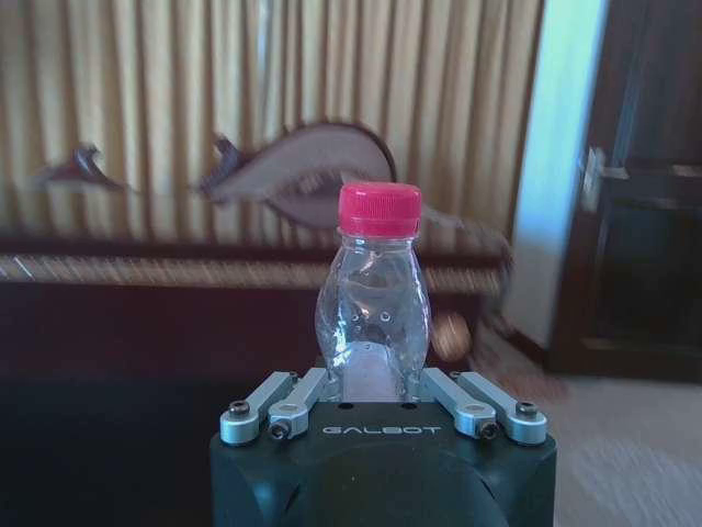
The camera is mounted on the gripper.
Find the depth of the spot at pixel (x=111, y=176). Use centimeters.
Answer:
235.2 cm
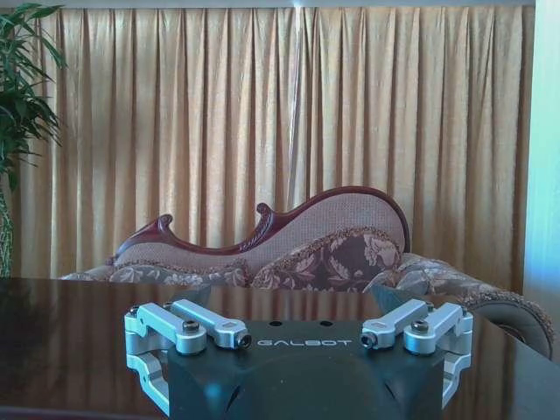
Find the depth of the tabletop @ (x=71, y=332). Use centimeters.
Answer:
49.4 cm
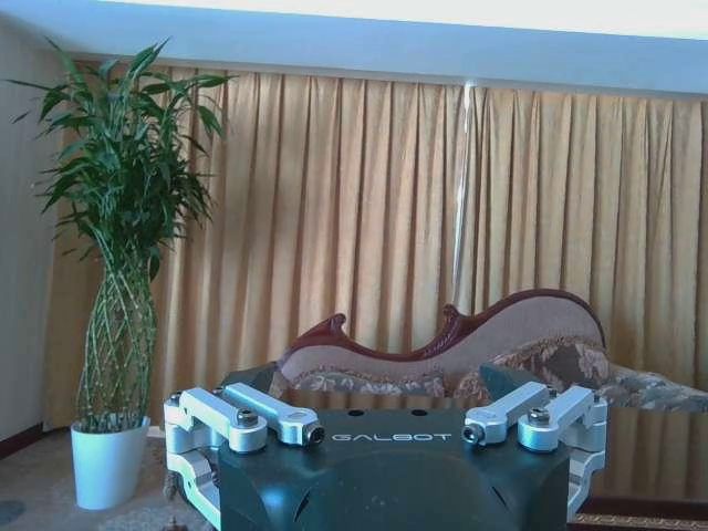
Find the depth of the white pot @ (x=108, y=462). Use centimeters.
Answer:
191.9 cm
